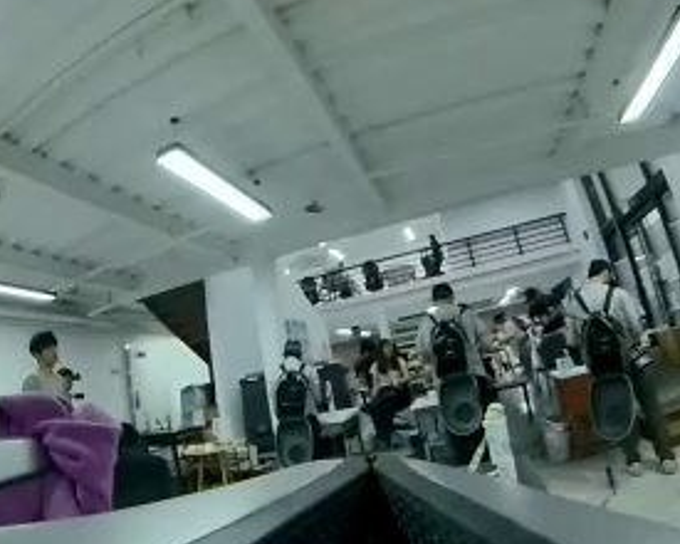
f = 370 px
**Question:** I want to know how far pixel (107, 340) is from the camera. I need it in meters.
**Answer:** 4.63m

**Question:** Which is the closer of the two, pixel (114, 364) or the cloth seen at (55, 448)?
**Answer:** the cloth seen at (55, 448)

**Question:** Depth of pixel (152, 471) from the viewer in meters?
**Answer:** 1.28m

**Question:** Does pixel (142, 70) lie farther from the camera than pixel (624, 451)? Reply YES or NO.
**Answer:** NO

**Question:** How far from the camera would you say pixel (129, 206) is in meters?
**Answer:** 3.00m

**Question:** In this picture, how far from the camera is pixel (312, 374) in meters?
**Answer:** 3.60m

